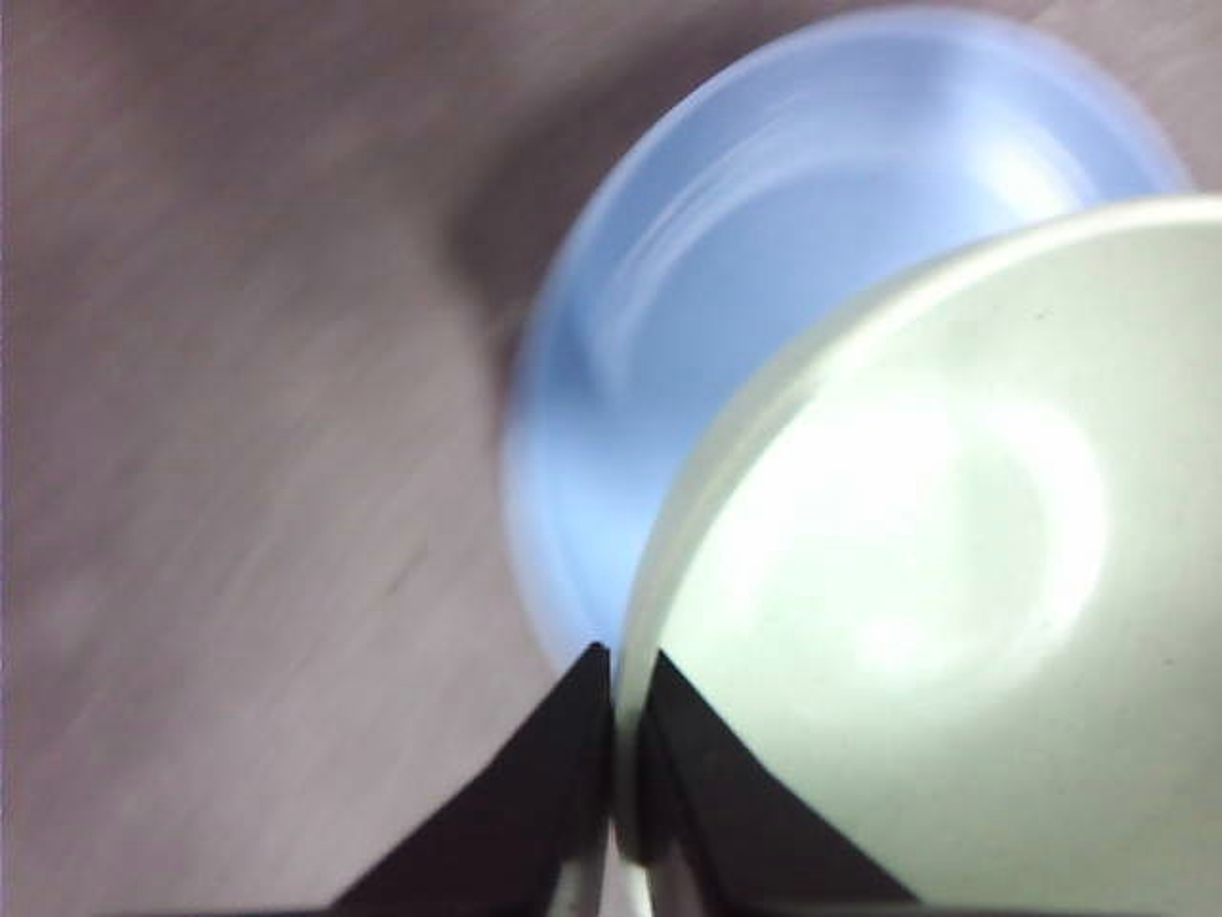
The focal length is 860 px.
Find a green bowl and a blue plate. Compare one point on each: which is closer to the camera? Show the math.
Green bowl: pixel (938, 612), depth: about 15.7 cm
Blue plate: pixel (631, 381), depth: about 22.8 cm
Depths: 15.7 < 22.8
Answer: green bowl
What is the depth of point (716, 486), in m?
0.09
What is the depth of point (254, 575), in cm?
22.2
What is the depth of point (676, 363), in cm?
23.2
